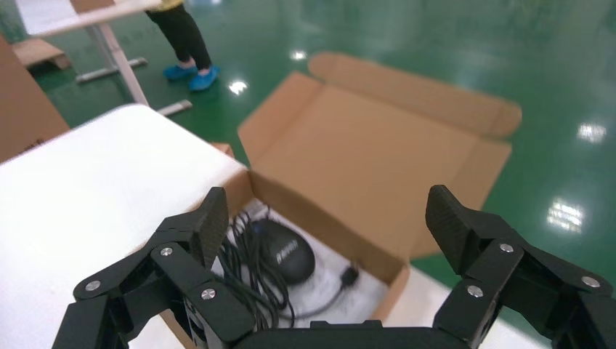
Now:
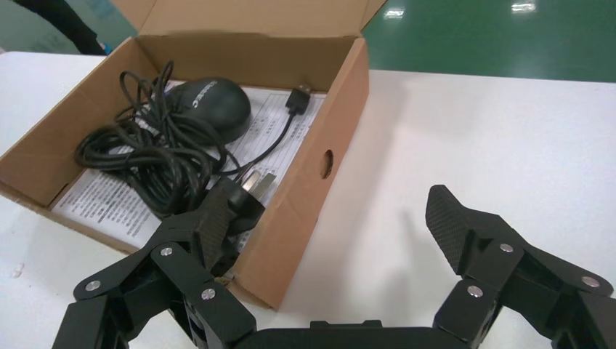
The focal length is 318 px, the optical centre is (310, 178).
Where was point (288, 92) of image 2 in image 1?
[344, 261]
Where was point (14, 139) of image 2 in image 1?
[133, 199]
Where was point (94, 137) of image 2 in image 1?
hidden
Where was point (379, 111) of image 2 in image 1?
[405, 311]
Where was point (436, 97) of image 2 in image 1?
hidden
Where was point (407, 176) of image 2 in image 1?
out of view
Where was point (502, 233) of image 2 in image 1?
on the gripper
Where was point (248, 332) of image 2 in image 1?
on the gripper
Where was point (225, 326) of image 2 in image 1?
on the gripper
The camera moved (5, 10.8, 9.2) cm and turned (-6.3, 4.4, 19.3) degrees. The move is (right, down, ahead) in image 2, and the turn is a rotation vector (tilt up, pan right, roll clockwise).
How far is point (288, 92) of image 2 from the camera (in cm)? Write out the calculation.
In image 1: (344, 261)
Lens distortion: small
Without the rotation = (344, 261) rotated by (6.3, -4.4, -19.3) degrees = (338, 213)
Disparity in y = 213 - 92 = 121 px
Pixels from centre = 213 - 178 = 35 px
Depth = (focal length × move down - pixels from centre × move ahead) / disparity = (318 × 10.8 - 35 × 9.2) / 121 = (3434.4 - 322) / 121 = 3112.4 / 121 = 25.7 cm
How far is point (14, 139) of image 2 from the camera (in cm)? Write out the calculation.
In image 1: (133, 199)
Lens distortion: small
Without the rotation = (133, 199) rotated by (6.3, -4.4, -19.3) degrees = (114, 228)
Disparity in x = 114 - 14 = 100 px
Pixels from centre = 114 - 310 = -196 px
Depth = (focal length × move right - pixels from centre × move ahead) / disparity = (318 × 5 - (-196) × 9.2) / 100 = (1590 - (-1803.2)) / 100 = 3393.2 / 100 = 33.9 cm
